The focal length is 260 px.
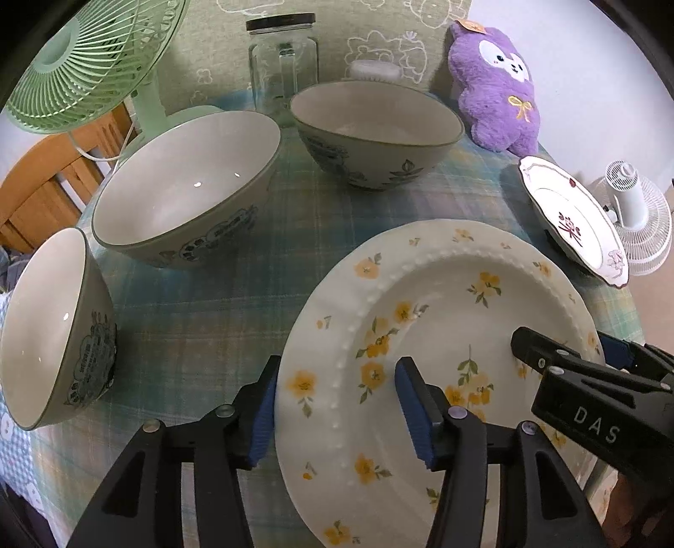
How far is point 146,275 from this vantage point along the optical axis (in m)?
0.158

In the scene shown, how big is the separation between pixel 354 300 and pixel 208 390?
0.096 metres

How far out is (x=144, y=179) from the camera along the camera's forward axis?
130 mm

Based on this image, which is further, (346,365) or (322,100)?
(322,100)

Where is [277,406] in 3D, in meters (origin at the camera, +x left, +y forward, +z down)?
(0.024, 0.093, 0.044)

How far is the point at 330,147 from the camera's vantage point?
5.33 inches

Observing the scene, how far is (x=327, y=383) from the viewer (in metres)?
0.100

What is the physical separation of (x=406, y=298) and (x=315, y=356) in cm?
5.6

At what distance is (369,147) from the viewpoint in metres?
0.124

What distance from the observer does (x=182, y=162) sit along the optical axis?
0.144m

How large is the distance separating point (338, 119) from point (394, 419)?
215 millimetres

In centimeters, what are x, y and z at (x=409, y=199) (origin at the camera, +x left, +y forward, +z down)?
(-5.7, 19.6, -7.7)

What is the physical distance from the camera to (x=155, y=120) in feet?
0.649

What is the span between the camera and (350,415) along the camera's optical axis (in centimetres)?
9.9

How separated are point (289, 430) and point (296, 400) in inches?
0.49

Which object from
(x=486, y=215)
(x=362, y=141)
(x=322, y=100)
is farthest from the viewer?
(x=486, y=215)
